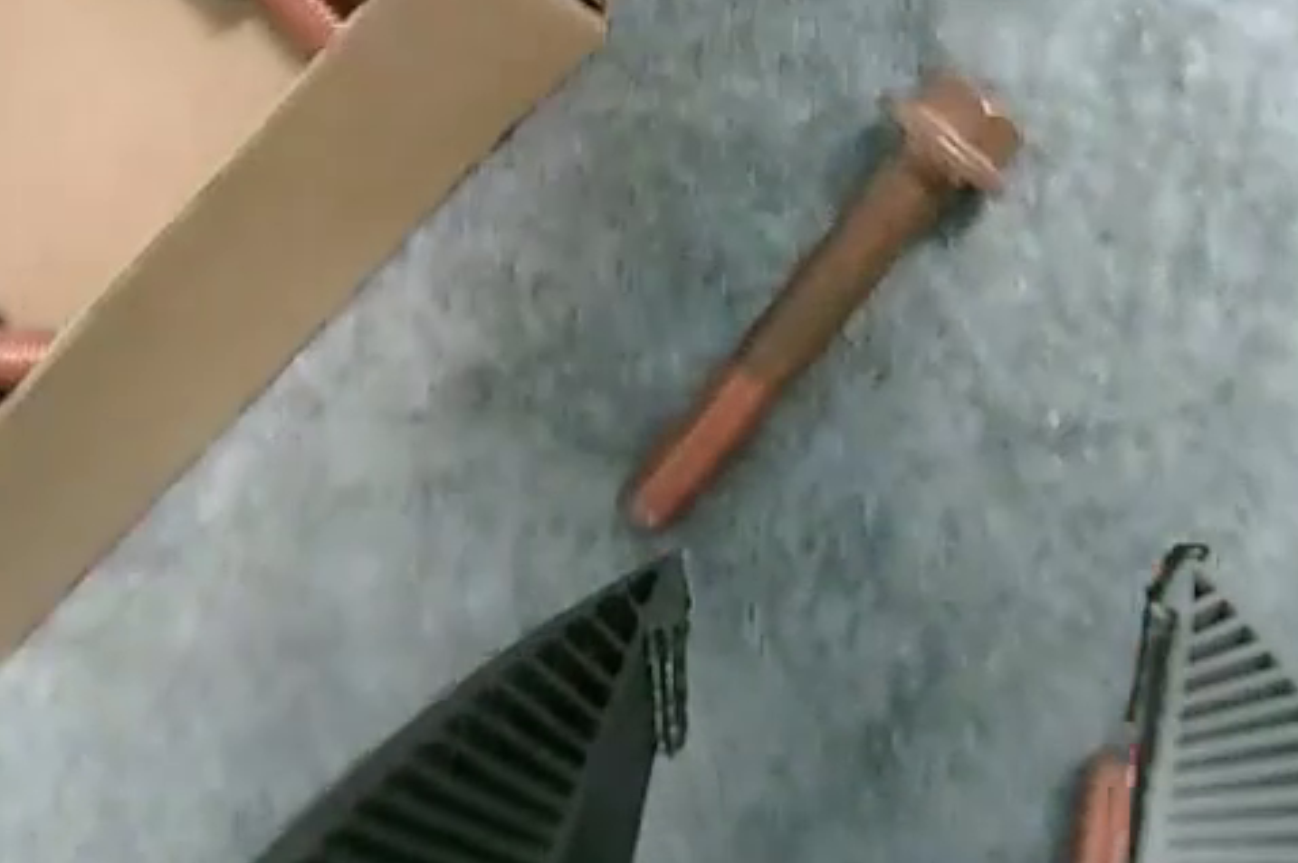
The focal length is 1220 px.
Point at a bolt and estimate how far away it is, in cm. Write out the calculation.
Location: (829, 291)
Edge pixels: (644, 460), (993, 96)
Size in pixels = sqrt((993 - 644)^2 + (460 - 96)^2) = 504 px
True size ≈ 7.0 cm
Depth = focal length * true size / size in pixels = 1220 * 7.0 / 504 = 16.9 cm
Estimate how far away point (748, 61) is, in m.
0.18
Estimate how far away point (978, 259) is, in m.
0.17
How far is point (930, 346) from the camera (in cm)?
17.0
